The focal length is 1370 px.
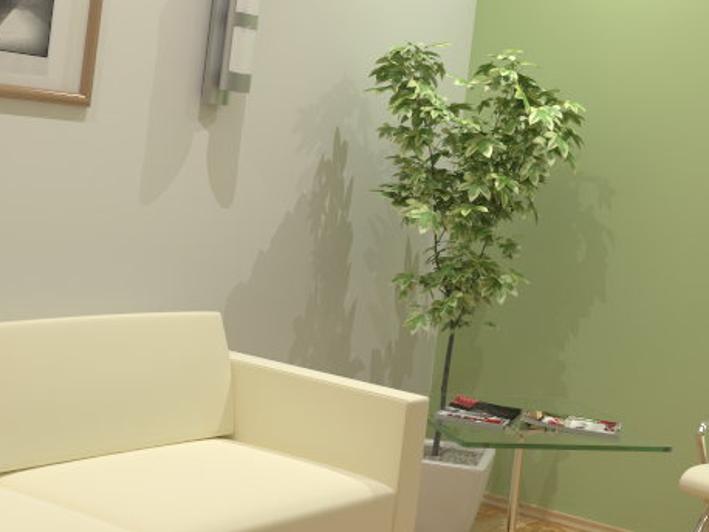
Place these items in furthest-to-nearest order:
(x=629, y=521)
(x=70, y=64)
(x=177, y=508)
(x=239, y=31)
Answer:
(x=629, y=521), (x=239, y=31), (x=70, y=64), (x=177, y=508)

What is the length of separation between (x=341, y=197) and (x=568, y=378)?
1219 millimetres

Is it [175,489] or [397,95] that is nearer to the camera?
[175,489]

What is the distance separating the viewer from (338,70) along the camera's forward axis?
5236mm

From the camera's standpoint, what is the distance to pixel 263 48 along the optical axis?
489 centimetres

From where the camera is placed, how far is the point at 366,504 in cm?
395

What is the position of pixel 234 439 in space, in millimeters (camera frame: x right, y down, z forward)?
(-371, 544, 4460)

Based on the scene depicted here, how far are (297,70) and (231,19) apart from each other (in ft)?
1.68

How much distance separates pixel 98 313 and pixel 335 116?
128 cm

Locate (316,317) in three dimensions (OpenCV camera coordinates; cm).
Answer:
(-14, 20, 537)

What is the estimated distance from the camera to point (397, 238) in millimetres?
5707

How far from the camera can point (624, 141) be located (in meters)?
5.49

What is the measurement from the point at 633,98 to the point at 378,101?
1035mm

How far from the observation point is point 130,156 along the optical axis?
177 inches

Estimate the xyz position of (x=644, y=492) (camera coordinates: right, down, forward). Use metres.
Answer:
(1.15, 0.90, 5.45)

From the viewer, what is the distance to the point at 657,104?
539 centimetres

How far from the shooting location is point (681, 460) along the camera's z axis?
17.6 feet

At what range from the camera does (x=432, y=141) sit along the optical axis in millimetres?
5100

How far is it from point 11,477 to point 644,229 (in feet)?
8.97

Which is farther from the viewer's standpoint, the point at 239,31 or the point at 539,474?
the point at 539,474

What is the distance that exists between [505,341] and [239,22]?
1.97m

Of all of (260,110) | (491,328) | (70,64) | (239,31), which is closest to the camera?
(70,64)

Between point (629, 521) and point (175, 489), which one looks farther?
point (629, 521)
